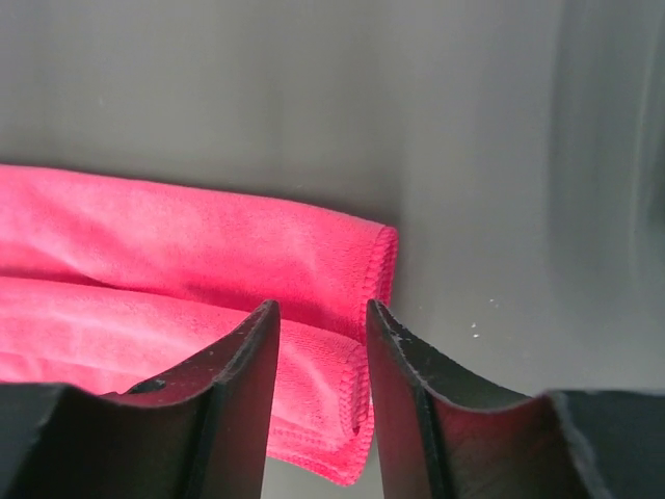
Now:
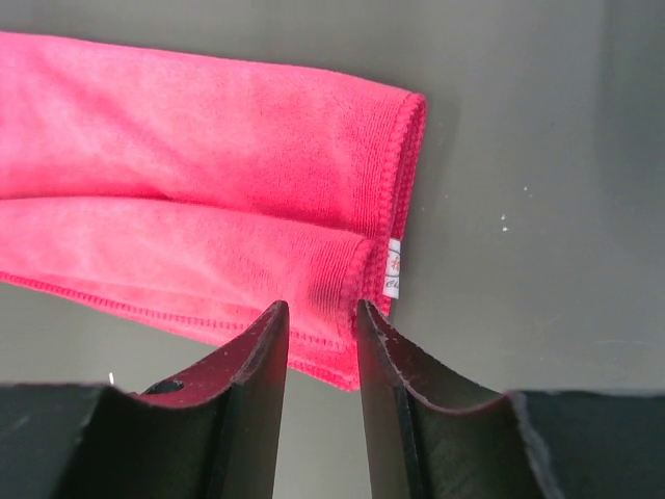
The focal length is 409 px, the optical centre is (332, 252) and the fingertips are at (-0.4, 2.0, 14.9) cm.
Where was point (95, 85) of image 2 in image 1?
[85, 216]
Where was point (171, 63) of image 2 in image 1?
[157, 197]
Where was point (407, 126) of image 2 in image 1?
[386, 249]
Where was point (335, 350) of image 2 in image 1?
[329, 450]
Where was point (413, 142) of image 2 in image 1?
[387, 263]
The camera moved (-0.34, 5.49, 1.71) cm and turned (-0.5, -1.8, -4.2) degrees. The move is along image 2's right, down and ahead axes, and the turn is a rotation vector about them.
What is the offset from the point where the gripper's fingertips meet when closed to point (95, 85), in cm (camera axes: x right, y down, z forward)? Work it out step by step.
In image 1: (85, 216)
Lens distortion: small
Without the rotation = (85, 216) rotated by (0.5, 1.8, 4.2) degrees = (105, 196)
Disparity in y = 196 - 85 = 111 px
Pixels from centre = 196 - 252 = -56 px
Depth = (focal length × move down - pixels from centre × move ahead) / disparity = (409 × 5.49 - (-56) × 1.71) / 111 = (2245.41 - (-95.76)) / 111 = 2341.17 / 111 = 21.1 cm
Right of the camera ≈ -12.4 cm
Down from the camera ≈ -8.8 cm
Offset = (right, down, depth) - fingertips = (-12.4, -8.8, 21.1) - (-0.4, 2.0, 14.9) = (-12.0, -10.8, 6.2) cm
Between the fingers? no
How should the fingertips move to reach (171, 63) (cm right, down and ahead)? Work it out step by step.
In image 1: (157, 197)
Lens distortion: small
Without the rotation = (157, 197) rotated by (0.5, 1.8, 4.2) degrees = (176, 182)
Disparity in y = 182 - 63 = 119 px
Pixels from centre = 182 - 252 = -70 px
Depth = (focal length × move down - pixels from centre × move ahead) / disparity = (409 × 5.49 - (-70) × 1.71) / 119 = (2245.41 - (-119.7)) / 119 = 2365.11 / 119 = 19.9 cm
Right of the camera = (x - centre x) × depth / focal length = (171 - 332) × 19.9 / 409 = -7.8 cm
Down from the camera = (y - centre y) × depth / focal length = (63 - 252) × 19.9 / 409 = -9.2 cm
Offset = (right, down, depth) - fingertips = (-7.8, -9.2, 19.9) - (-0.4, 2.0, 14.9) = (-7.4, -11.2, 5.0) cm
Between the fingers? no
